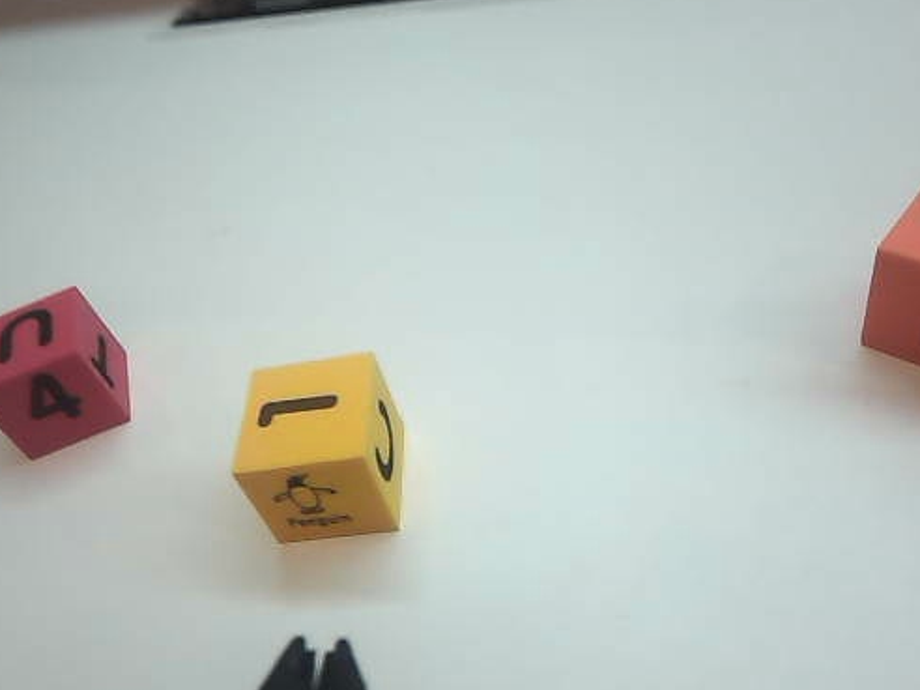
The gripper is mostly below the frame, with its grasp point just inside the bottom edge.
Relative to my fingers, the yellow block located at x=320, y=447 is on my left.
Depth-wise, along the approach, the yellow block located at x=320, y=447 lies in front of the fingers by 17.6 centimeters.
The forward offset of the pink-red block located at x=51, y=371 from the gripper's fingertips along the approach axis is 25.1 centimeters.
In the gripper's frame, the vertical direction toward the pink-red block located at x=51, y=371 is down.
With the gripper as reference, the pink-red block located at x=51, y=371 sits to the left.
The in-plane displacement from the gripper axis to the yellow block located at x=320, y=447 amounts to 2.4 centimeters left and 10.8 centimeters down.
